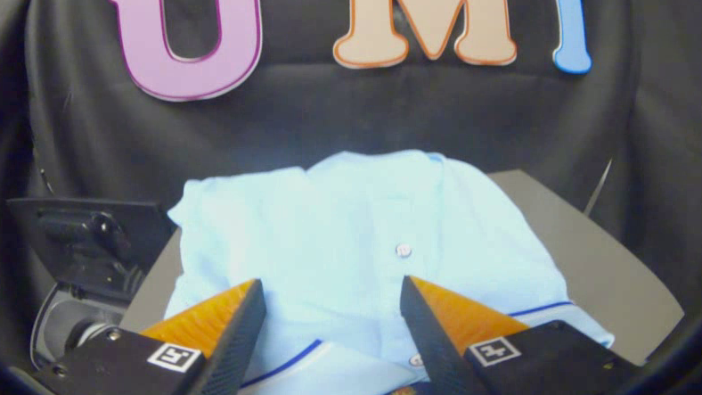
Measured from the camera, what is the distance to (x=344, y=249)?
17.2 centimetres

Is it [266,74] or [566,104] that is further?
[566,104]

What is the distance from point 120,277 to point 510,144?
73.1 centimetres

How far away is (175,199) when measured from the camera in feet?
1.651

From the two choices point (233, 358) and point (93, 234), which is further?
point (93, 234)

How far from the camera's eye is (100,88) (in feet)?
1.146

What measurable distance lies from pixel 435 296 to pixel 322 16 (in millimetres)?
407

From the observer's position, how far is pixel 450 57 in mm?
393

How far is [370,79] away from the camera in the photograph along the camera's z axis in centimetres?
40.2

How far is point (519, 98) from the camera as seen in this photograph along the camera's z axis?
455mm

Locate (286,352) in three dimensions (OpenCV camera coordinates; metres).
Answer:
(-0.029, 0.086, 0.118)

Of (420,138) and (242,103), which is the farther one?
(420,138)

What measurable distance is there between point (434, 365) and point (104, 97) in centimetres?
61.9

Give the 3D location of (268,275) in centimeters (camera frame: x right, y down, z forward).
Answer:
(-4.6, 5.2, 15.6)

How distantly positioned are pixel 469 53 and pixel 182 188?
585 millimetres

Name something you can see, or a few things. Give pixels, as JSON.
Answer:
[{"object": "shirt", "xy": [375, 253]}, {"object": "worktop", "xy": [598, 253]}]

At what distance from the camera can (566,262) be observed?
0.549 feet

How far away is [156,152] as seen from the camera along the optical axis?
1.458 feet
